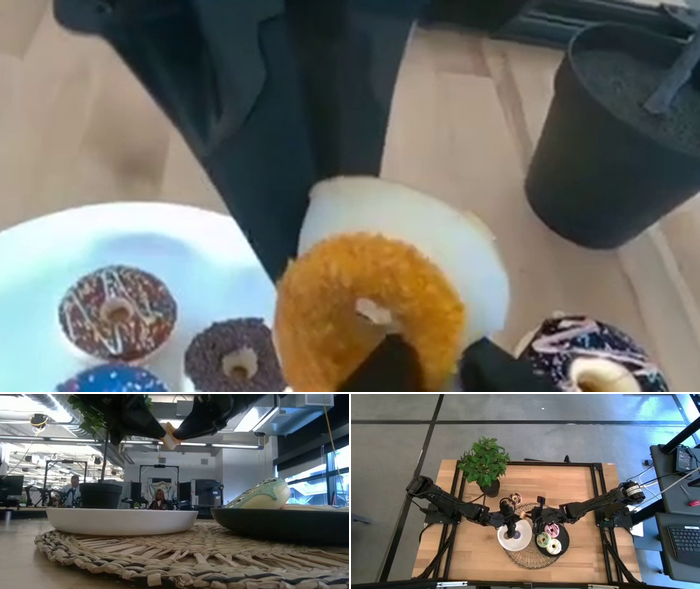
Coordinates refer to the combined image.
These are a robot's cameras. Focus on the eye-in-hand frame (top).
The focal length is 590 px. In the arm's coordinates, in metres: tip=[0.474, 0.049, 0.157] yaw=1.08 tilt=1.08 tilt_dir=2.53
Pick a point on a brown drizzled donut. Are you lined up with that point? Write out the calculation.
Brown drizzled donut: pixel (117, 309)
Going straight down, the gripper lands at: (430, 381)
Gap right in the image ~ -0.094 m
Gap up in the image ~ 0.098 m
Image right, in the arm's axes = (cos(yaw), sin(yaw)) = (cos(1.08), sin(1.08)) = (0.471, 0.882)
Image up, in the arm's axes = (-sin(yaw), cos(yaw)) = (-0.882, 0.471)
Move = gap right * image right + gap up * image up = -0.094 * (0.471, 0.882) + 0.098 * (-0.882, 0.471) = (-0.131, -0.037) m
Goal = tip + move = (0.474, 0.049) + (-0.131, -0.037) = (0.343, 0.012) m
Distance to move = sqrt((-0.131)**2 + (-0.037)**2) = 0.136 m
Lined up (within 0.02 m)? 0.136 >= 0.02, so no
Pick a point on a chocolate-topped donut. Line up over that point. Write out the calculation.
Chocolate-topped donut: pixel (237, 365)
Going straight down, the gripper lands at: (430, 381)
Gap right in the image ~ -0.041 m
Gap up in the image ~ 0.077 m
Image right, in the arm's axes = (cos(yaw), sin(yaw)) = (cos(1.08), sin(1.08)) = (0.471, 0.882)
Image up, in the arm's axes = (-sin(yaw), cos(yaw)) = (-0.882, 0.471)
Move = gap right * image right + gap up * image up = -0.041 * (0.471, 0.882) + 0.077 * (-0.882, 0.471) = (-0.087, 0.000) m
Goal = tip + move = (0.474, 0.049) + (-0.087, 0.000) = (0.387, 0.049) m
Distance to move = sqrt((-0.087)**2 + 0.000**2) = 0.087 m
Lined up before moving (within 0.02 m)? 0.087 >= 0.02, so no
